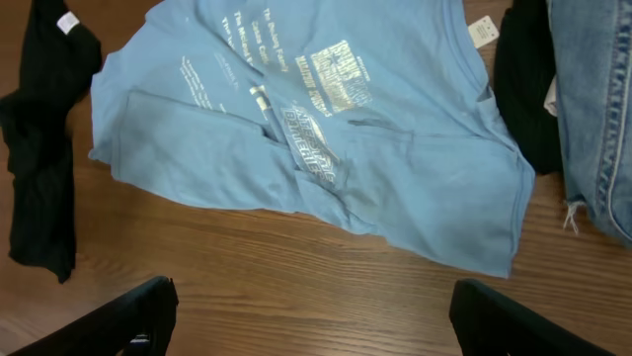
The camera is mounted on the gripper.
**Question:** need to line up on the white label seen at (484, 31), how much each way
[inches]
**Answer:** right by 6.9 in, up by 2.8 in

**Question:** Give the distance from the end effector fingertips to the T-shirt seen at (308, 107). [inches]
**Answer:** 13.3 in

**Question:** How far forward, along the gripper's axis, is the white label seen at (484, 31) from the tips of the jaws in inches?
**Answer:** 11.5 in

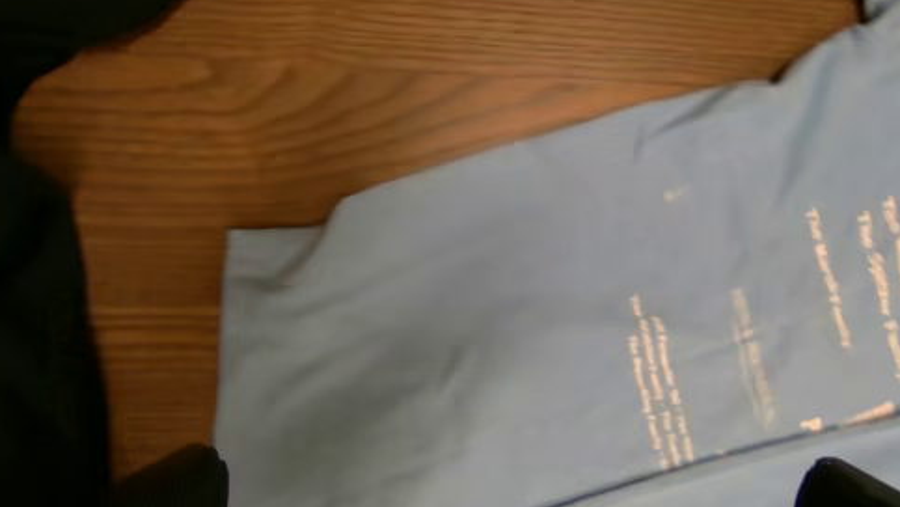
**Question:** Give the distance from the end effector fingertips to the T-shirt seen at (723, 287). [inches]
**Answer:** 11.2 in

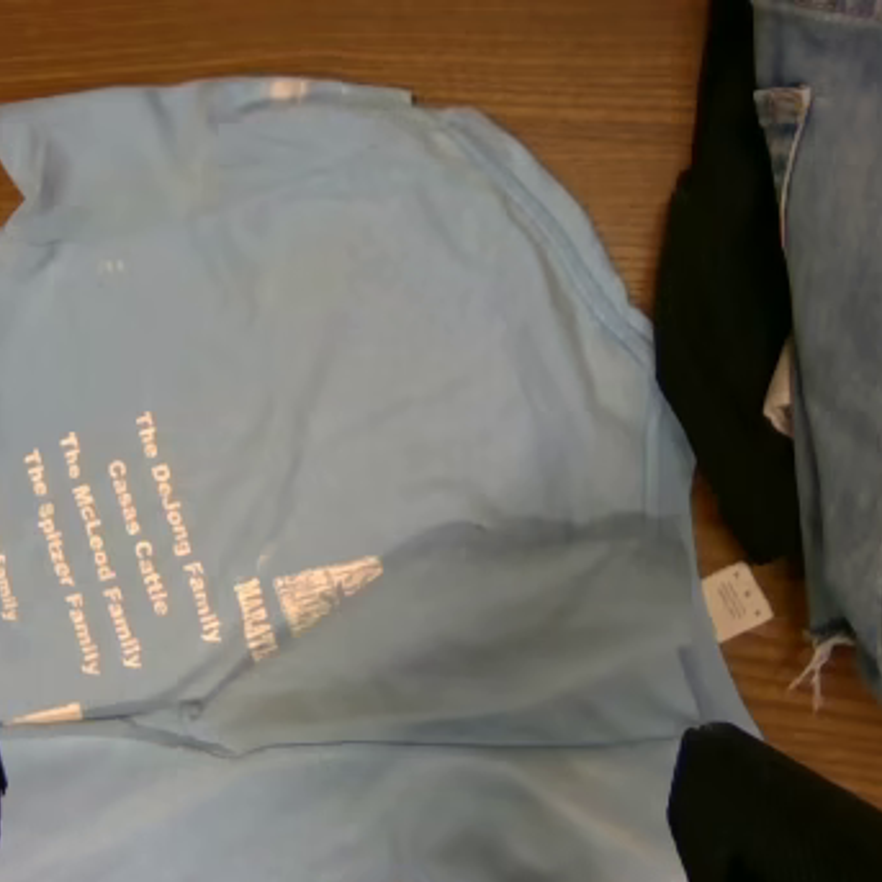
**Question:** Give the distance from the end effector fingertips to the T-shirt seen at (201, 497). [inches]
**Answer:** 11.8 in

